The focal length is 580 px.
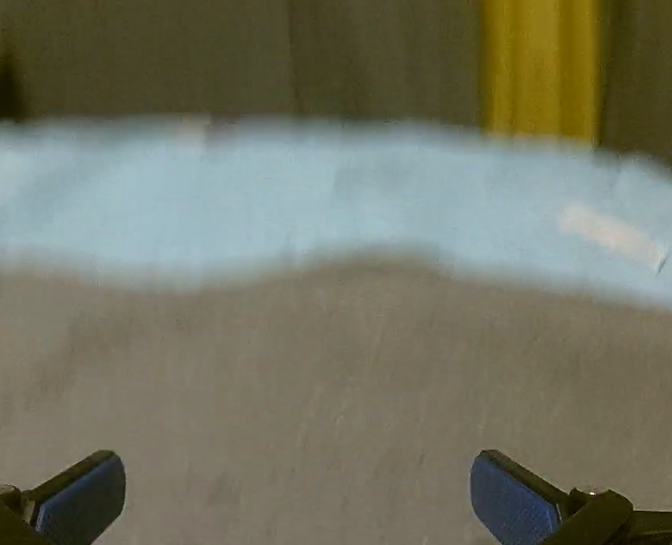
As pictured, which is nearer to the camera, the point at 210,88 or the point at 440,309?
the point at 440,309

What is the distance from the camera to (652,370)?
0.225 m

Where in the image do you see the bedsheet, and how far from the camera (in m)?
[213,191], 0.451 m

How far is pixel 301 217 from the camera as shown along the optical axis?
409 millimetres

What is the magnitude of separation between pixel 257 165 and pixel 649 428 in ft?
1.265

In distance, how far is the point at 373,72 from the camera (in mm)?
1162

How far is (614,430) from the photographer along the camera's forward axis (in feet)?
0.665

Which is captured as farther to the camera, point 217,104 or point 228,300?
point 217,104

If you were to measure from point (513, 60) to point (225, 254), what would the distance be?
36.05 inches

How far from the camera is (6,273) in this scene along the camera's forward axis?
0.270 m

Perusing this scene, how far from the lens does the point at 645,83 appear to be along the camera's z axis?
1039 mm

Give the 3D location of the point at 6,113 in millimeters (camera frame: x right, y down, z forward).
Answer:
(-916, -470, 1414)

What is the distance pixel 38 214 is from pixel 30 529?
1.285ft

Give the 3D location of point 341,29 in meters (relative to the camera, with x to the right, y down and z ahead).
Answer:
(0.018, -0.505, 1.134)

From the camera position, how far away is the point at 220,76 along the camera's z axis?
4.097ft

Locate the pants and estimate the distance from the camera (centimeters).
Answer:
[330, 393], 22.9 centimeters

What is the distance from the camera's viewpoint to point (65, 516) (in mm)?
94

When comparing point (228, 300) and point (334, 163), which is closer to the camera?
point (228, 300)

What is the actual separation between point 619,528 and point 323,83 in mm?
1212
